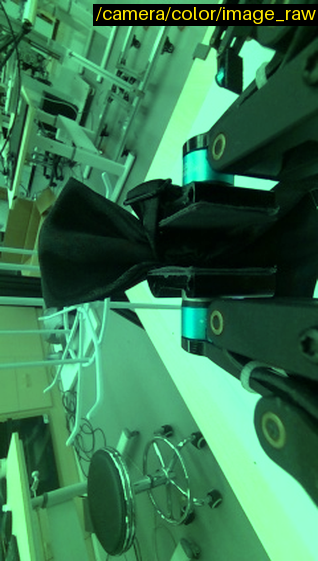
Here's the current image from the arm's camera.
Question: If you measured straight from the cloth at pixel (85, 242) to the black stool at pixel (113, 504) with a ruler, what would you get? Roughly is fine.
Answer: 4 feet.

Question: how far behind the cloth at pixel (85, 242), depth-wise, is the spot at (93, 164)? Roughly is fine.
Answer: 6 feet.

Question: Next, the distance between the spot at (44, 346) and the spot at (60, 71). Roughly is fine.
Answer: 10 feet.

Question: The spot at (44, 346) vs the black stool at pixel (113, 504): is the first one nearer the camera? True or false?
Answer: False.

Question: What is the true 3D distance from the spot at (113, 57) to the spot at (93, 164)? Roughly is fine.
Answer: 4 feet.

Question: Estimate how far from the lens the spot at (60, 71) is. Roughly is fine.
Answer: 11 feet.

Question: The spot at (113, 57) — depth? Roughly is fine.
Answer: 8 feet.

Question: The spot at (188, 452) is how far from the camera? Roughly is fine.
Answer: 4 feet.

